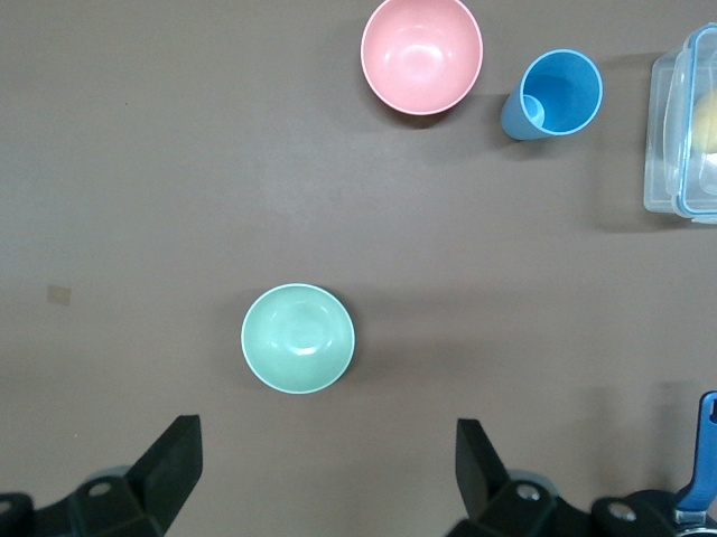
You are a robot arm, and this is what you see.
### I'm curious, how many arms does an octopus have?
An octopus has eight arms.

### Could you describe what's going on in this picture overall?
A few pieces of tableware and a clear container with a blue rim are spread out on a plain grey-brown surface. Two dark gripper fingers reach in from the bottom, and part of a blue handle shows at the lower right.

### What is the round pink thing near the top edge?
A bowl

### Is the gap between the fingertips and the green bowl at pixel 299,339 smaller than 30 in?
yes

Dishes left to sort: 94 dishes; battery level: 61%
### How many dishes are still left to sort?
There are 94 dishes left to sort.

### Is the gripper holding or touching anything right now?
Nothing between its fingers

